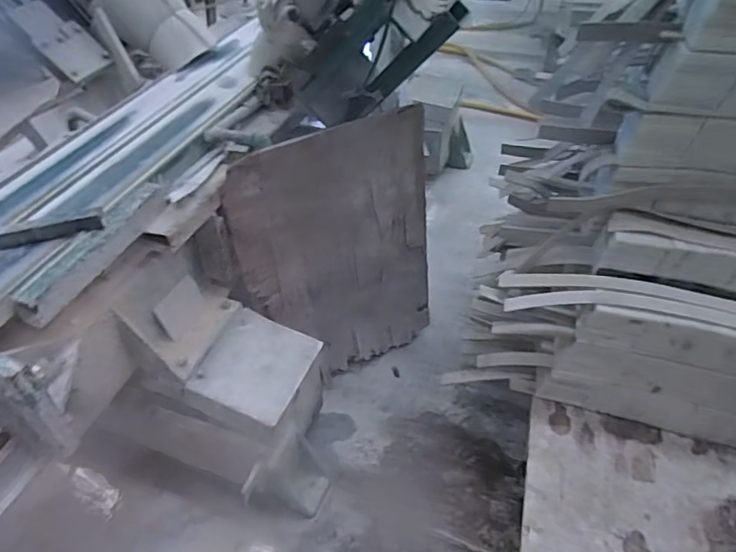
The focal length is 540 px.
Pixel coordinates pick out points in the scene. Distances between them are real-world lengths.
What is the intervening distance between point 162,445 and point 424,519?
671mm

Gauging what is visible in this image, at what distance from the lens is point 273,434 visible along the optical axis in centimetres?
119.2

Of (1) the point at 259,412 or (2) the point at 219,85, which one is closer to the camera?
(1) the point at 259,412

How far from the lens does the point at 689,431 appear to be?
122.4cm

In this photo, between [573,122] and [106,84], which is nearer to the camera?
[573,122]

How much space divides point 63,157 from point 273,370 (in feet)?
2.34

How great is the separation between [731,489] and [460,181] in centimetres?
153.1

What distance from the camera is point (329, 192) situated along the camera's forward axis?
136.8cm

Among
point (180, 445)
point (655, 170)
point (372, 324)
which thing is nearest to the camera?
point (655, 170)

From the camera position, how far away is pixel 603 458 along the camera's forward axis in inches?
47.57

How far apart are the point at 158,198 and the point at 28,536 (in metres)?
0.95

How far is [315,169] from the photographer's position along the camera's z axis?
1314 mm

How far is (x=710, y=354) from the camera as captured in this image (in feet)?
3.50

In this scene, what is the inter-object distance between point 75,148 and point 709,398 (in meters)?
1.52

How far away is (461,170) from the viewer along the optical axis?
249.7cm

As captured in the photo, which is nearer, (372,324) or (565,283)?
(565,283)

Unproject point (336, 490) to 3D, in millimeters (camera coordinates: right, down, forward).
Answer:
(-84, 555, 1398)

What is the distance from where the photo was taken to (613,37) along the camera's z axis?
1097 mm

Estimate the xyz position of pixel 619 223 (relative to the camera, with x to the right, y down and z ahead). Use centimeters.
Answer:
(50.3, -10.5, 113.1)

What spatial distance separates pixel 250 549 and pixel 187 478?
0.26 m

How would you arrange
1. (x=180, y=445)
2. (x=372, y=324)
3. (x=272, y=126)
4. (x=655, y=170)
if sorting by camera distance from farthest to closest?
(x=372, y=324) → (x=272, y=126) → (x=180, y=445) → (x=655, y=170)

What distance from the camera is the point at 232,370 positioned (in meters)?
1.24

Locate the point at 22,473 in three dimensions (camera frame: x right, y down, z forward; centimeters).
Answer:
(-59.6, 34.0, 89.4)
